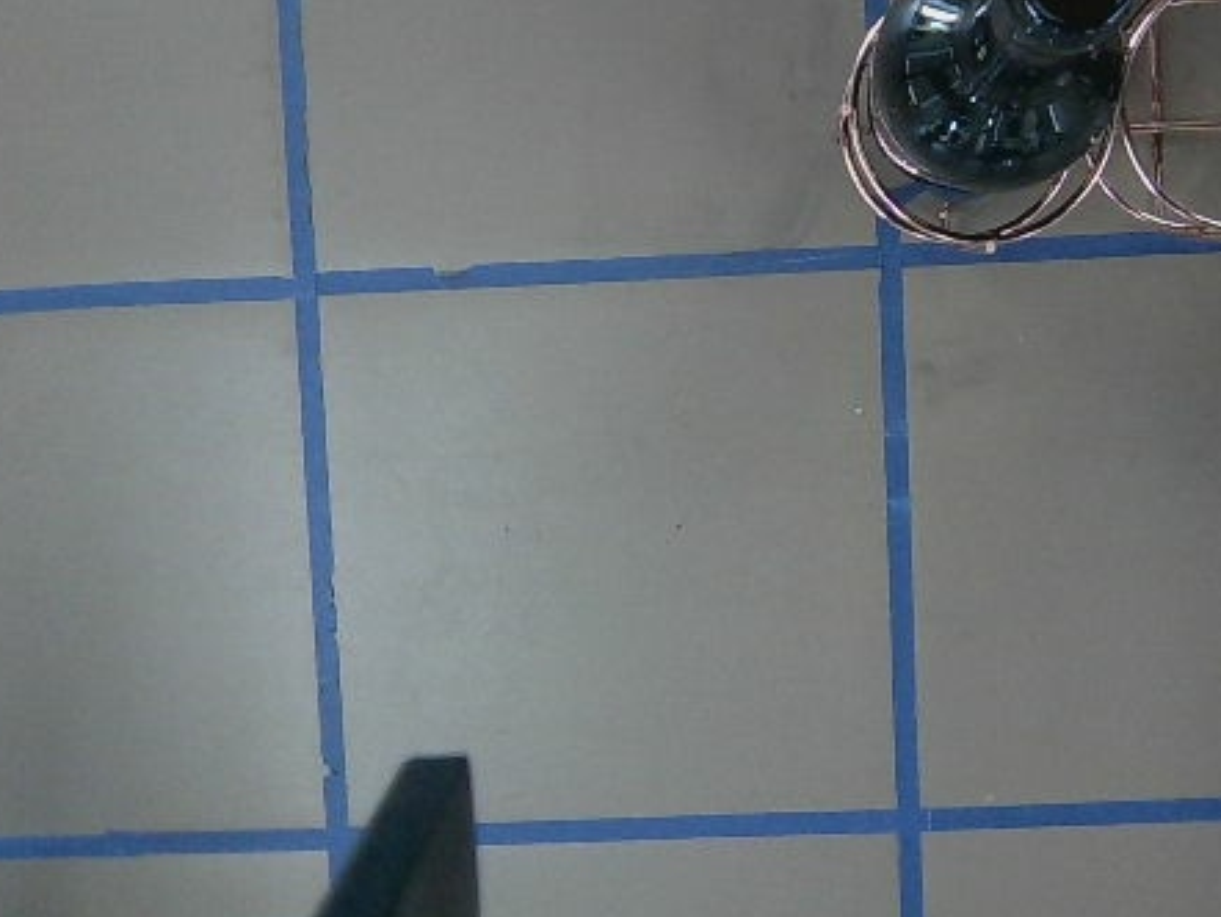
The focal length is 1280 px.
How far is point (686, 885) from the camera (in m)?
0.54
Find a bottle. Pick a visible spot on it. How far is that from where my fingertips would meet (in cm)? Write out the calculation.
Where the fingertips would meet: pixel (857, 775), depth ~ 16.0 cm
Bottle: pixel (970, 111), depth ~ 34.8 cm
Ahead = object depth - fingertip depth = 34.8 - 16.0 = 18.8 cm
Right of the fingertips ~ 4.4 cm
Down from the fingertips ~ -11.0 cm
Straight-line distance = sqrt(ahead**2 + right**2 + down**2) = sqrt(18.8**2 + 4.4**2 + (-11.0)**2) = 22.2 cm
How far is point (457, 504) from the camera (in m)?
0.54
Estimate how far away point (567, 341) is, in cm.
53.2
